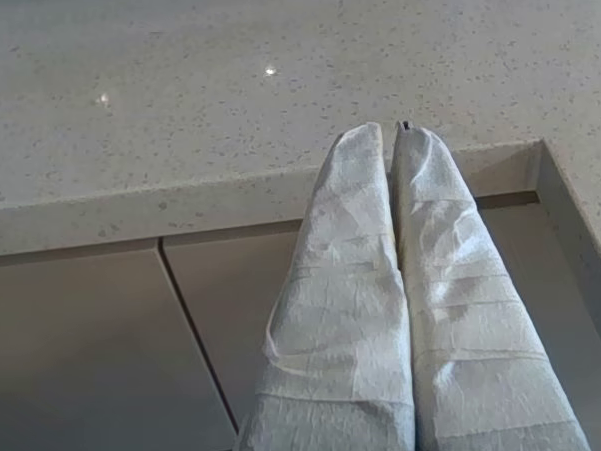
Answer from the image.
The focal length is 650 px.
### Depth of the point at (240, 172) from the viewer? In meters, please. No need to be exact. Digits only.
0.34

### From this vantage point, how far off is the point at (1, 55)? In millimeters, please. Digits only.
444

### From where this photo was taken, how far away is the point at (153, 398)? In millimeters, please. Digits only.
505

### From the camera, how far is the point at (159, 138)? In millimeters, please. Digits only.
367

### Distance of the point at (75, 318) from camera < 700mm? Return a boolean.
True

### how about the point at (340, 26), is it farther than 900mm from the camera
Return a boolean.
False

